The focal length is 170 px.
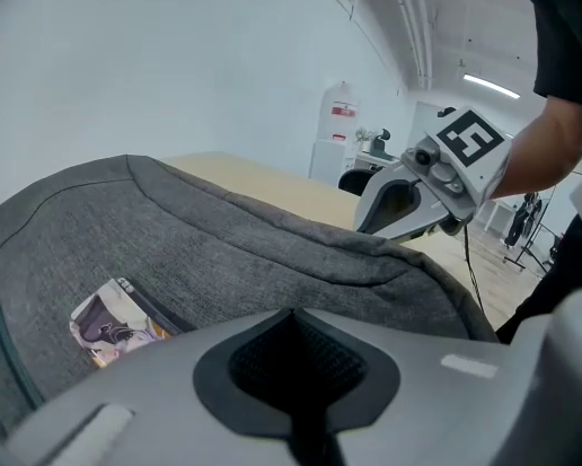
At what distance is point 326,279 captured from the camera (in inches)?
5.31

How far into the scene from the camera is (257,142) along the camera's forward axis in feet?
2.856

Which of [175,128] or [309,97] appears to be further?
[309,97]

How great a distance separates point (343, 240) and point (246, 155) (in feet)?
2.872

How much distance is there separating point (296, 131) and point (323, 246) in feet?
3.656

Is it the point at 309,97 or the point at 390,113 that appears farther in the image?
the point at 390,113

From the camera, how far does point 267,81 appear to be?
28.12 inches

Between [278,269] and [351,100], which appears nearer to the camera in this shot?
[278,269]

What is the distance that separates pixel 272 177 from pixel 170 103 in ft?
1.756

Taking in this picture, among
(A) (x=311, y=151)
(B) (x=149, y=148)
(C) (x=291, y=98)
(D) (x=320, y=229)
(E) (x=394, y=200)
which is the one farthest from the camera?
(A) (x=311, y=151)

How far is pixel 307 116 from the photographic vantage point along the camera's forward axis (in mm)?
1036

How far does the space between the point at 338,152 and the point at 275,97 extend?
582 millimetres

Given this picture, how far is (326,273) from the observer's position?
137 millimetres

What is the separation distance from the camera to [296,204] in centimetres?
32.7

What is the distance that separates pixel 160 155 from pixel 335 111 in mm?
1129

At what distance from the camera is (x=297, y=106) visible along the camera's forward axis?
3.072 feet

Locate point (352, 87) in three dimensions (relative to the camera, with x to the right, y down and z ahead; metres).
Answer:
(0.439, -1.028, 0.947)

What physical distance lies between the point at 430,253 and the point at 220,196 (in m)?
0.314

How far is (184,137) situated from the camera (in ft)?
1.924

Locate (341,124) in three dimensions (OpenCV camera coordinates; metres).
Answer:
(0.366, -0.785, 1.088)

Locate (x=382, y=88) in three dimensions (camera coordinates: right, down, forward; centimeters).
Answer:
(121.9, -189.5, 167.7)

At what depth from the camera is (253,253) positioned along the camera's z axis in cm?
13.9

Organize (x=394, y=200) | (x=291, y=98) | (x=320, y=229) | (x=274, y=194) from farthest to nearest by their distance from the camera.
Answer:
(x=291, y=98) → (x=274, y=194) → (x=394, y=200) → (x=320, y=229)
